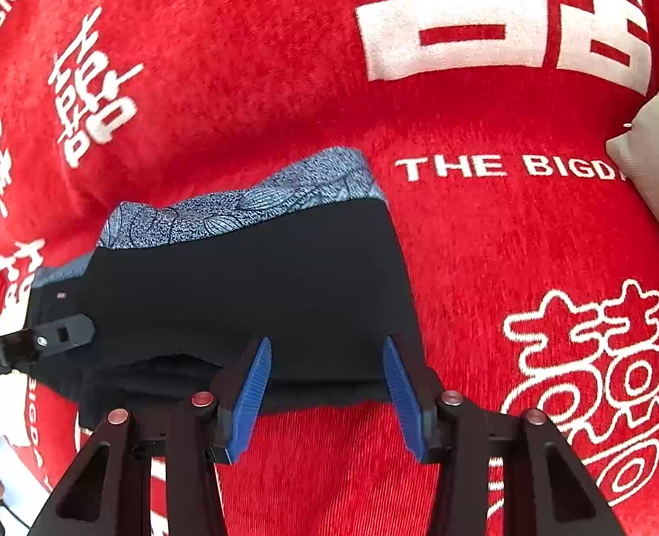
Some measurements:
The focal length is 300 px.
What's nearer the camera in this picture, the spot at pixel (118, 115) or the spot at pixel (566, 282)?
spot at pixel (566, 282)
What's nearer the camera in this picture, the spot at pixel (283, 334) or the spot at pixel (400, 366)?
spot at pixel (400, 366)
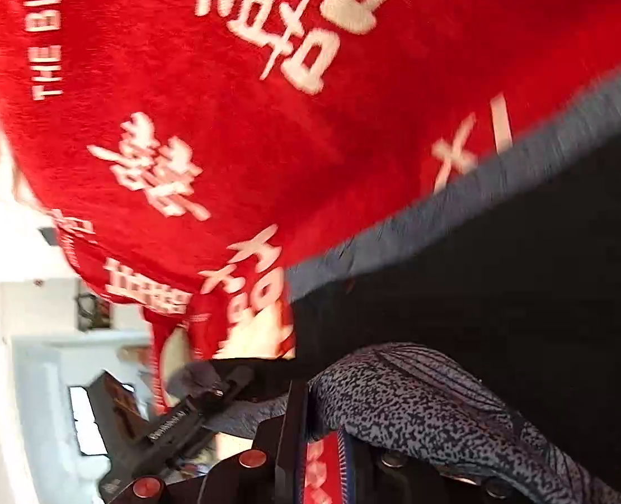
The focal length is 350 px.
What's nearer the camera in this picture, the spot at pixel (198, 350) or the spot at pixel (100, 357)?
spot at pixel (198, 350)
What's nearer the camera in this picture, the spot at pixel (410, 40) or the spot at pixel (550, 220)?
spot at pixel (550, 220)
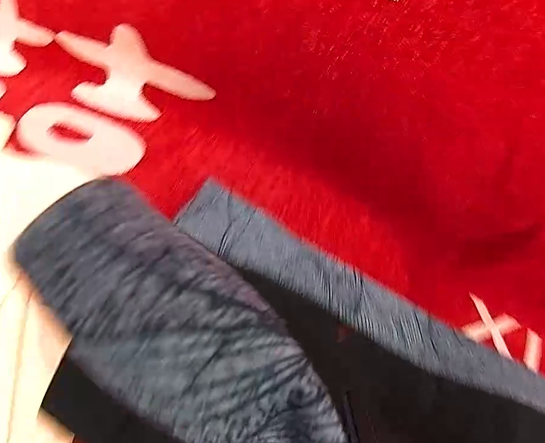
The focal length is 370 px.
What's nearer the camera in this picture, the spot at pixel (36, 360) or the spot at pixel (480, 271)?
spot at pixel (36, 360)
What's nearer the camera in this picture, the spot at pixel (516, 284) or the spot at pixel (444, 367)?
spot at pixel (444, 367)
